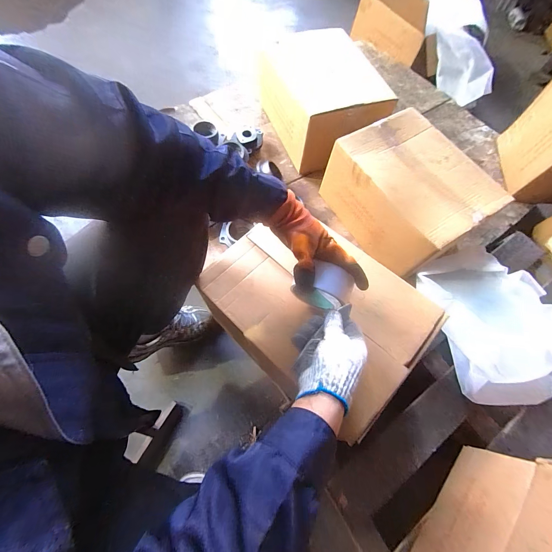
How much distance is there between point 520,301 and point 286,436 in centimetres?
68.8

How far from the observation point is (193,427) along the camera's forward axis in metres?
0.693

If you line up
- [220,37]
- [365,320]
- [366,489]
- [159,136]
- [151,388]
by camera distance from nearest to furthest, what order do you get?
[159,136], [365,320], [366,489], [151,388], [220,37]

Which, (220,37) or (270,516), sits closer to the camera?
(270,516)

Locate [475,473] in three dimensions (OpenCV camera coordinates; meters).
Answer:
(0.378, 0.374, 0.516)

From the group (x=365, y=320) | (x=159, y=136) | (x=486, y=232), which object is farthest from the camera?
(x=486, y=232)

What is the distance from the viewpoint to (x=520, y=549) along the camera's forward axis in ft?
1.234

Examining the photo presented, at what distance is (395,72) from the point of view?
44.65 inches

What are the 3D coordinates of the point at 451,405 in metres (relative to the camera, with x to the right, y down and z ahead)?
(0.400, 0.294, 0.622)

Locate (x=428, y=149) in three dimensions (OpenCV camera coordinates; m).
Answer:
(0.396, -0.328, 0.709)

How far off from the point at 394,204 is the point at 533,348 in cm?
43.8

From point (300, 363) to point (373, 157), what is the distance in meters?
0.568

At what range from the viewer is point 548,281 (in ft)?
2.563

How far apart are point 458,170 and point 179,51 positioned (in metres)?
1.395

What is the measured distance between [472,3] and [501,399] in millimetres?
1449

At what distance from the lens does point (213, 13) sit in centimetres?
137.6

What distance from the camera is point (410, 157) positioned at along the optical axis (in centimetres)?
70.2

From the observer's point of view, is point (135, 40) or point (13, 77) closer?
point (13, 77)

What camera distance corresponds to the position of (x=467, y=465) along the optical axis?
0.541 meters

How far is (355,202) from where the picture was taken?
743mm

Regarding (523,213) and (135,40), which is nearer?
(523,213)

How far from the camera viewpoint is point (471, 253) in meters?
0.705

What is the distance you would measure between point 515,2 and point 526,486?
8.236ft
